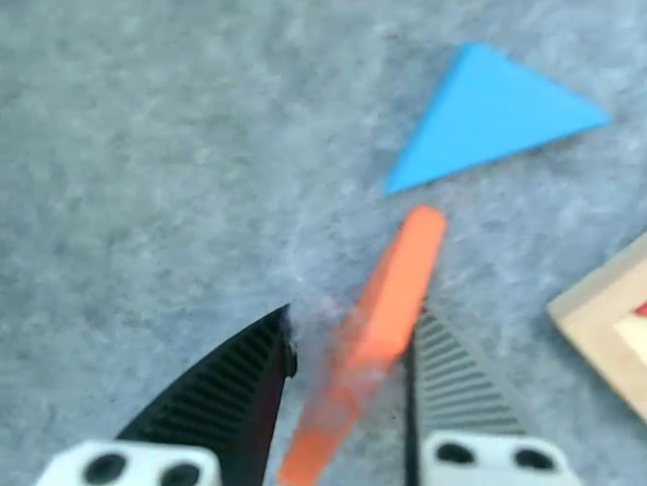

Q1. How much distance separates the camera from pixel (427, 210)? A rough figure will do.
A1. 4 inches.

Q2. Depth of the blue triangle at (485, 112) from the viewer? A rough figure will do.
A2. 4 inches.

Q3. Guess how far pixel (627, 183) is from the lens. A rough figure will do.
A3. 4 inches.

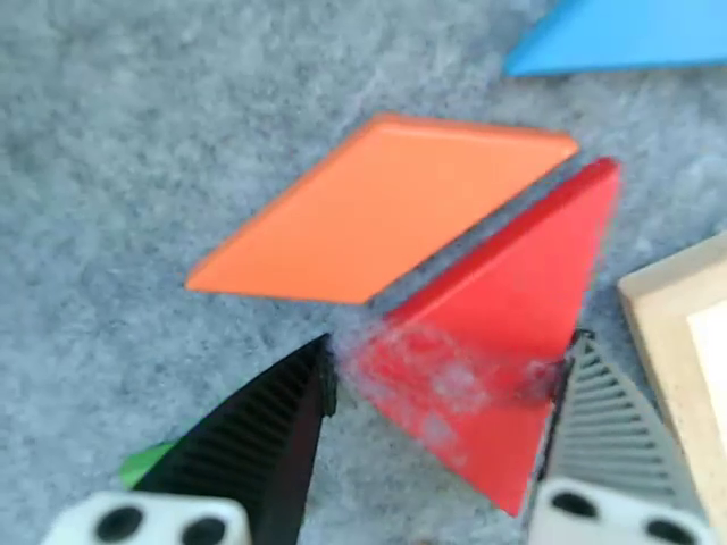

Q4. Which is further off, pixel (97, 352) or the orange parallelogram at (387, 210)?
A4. Pixel (97, 352).

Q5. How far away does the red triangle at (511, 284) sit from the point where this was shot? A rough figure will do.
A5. 4 inches.

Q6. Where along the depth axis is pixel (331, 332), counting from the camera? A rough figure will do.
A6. 4 inches.

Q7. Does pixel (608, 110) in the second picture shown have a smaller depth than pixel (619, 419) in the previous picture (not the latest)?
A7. Yes.

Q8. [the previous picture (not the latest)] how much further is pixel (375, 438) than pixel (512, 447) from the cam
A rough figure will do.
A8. 2 inches.

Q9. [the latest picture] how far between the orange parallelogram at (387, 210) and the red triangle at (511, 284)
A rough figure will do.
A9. 1 inch.

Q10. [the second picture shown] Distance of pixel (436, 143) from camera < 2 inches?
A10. No.

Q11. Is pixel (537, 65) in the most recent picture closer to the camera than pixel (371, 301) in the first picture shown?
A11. Yes.

